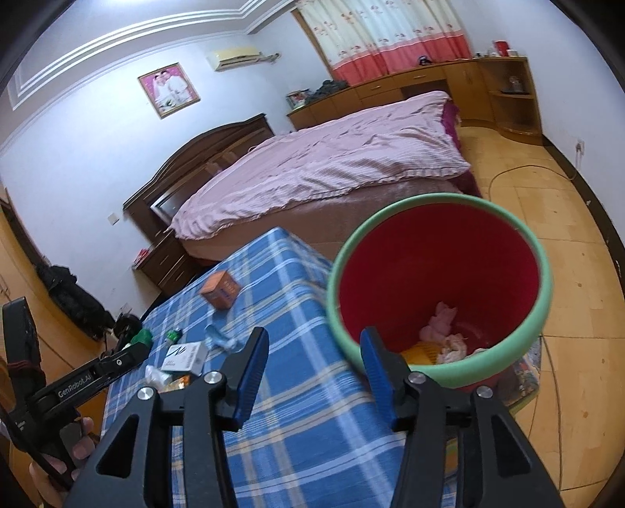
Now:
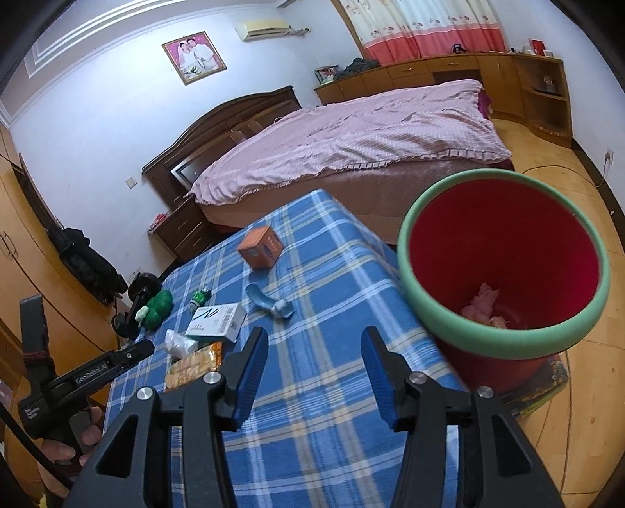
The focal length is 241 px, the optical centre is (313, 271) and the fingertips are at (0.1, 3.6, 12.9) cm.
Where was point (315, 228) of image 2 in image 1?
[267, 268]
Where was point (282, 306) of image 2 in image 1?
[233, 344]
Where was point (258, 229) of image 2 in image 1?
[217, 274]
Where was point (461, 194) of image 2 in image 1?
[406, 220]
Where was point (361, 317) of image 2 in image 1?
[295, 352]
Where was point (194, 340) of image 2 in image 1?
[168, 374]
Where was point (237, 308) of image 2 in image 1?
[200, 346]
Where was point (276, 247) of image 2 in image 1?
[233, 289]
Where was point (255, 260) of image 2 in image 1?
[215, 302]
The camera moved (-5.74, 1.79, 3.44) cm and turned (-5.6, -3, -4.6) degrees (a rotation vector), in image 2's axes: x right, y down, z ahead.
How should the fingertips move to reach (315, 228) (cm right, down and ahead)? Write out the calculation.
In image 1: (267, 268)
Lens distortion: small
With the camera's turn undone = (267, 268) rotated by (5.6, 3, 4.6) degrees = (281, 241)
Shift in x = 281 - 315 = -34 px
Pixels from centre = 281 - 313 = -32 px
Depth = (focal length * move right - pixels from centre * move ahead) / shift = (241 * (-5.74) - (-32) * 3.44) / (-34) = (-1383.34 - (-110.08)) / (-34) = -1273.26 / (-34) = 37.4 cm
Right of the camera ≈ 0.2 cm
Down from the camera ≈ -6.9 cm
From the fingertips = (right, down, depth) - fingertips = (0.2, -6.9, 37.4) - (0.1, 3.6, 12.9) = (0.1, -10.5, 24.5) cm
Is that point where the fingertips would close? no
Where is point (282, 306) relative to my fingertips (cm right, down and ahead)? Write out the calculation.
In image 1: (233, 344)
Lens distortion: too large to triangulate
Depth ≈ 25.7 cm
Right of the camera = (x - centre x) * depth / focal length = (282 - 313) * 25.7 / 241 = -3.3 cm
Down from the camera = (y - centre y) * depth / focal length = (306 - 271) * 25.7 / 241 = 3.7 cm
From the fingertips = (right, down, depth) - fingertips = (-3.3, 3.7, 25.7) - (0.1, 3.6, 12.9) = (-3.4, 0.1, 12.8) cm
Is that point where the fingertips would close? no
